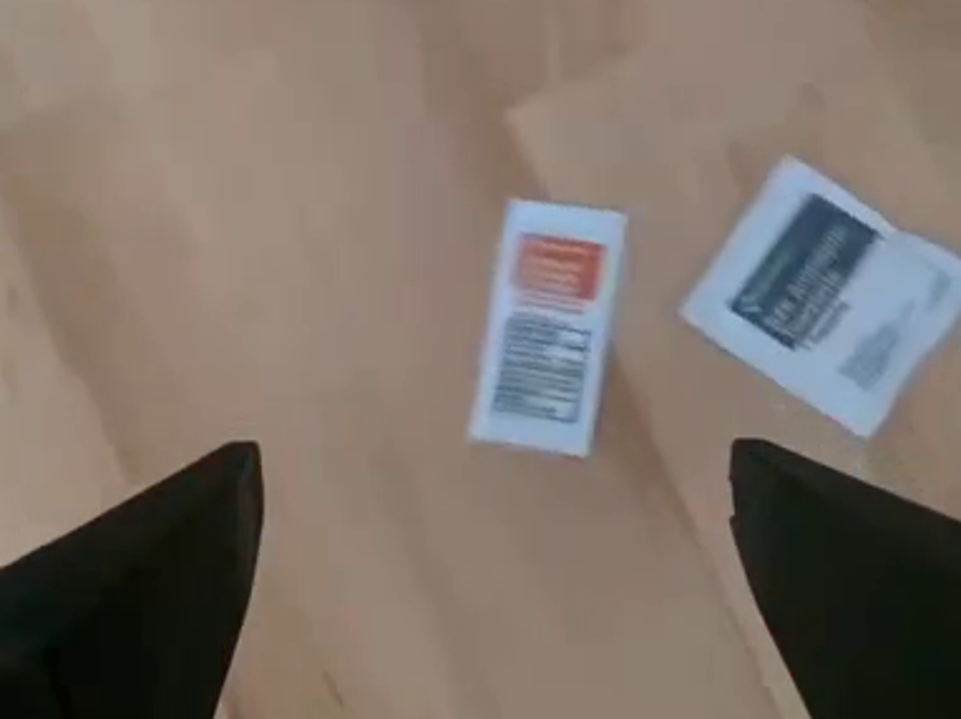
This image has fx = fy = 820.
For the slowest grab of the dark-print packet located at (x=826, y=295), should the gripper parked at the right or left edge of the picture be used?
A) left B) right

A

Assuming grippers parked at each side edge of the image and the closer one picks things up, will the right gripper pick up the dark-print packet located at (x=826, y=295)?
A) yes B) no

A

